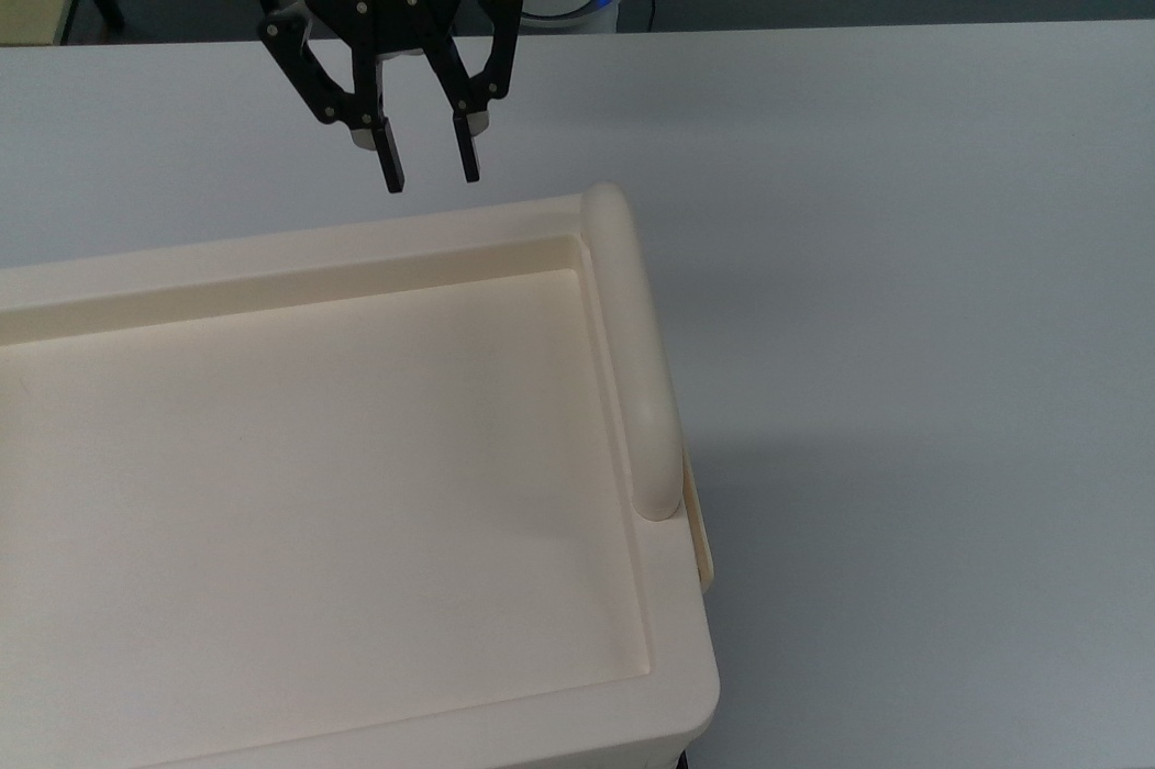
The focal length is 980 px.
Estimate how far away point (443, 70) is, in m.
0.512
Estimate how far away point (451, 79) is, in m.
0.518
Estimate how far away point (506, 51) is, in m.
0.513
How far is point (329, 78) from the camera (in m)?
0.531
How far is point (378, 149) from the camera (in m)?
0.536
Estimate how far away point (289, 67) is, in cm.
50.8
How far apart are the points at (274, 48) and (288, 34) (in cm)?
1.1
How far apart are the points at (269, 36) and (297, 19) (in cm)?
1.7
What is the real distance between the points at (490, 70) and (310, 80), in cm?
9.4
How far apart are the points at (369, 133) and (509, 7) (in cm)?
10.3
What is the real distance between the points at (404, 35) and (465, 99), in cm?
4.3
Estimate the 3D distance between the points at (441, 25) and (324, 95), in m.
0.072
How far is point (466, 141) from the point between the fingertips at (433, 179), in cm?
3.5
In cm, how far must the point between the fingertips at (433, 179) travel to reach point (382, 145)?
3.6
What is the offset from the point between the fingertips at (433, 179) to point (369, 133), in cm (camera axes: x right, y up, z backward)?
-3.0, 2.0, 2.4
